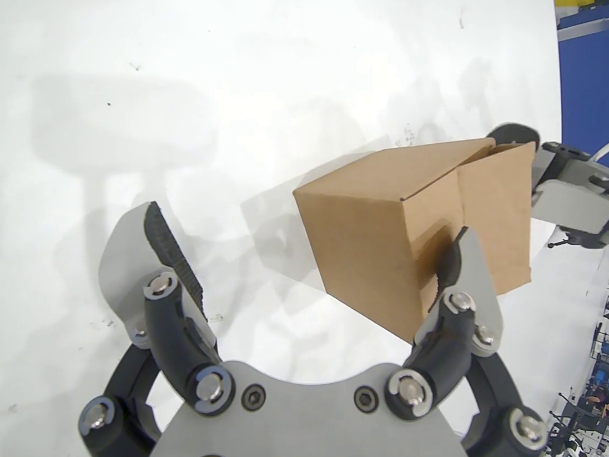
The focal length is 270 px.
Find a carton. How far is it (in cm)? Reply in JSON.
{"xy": [383, 247], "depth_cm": 11.6}
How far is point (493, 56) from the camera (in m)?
0.27
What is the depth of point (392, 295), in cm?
12.4
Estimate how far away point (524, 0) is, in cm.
30.2
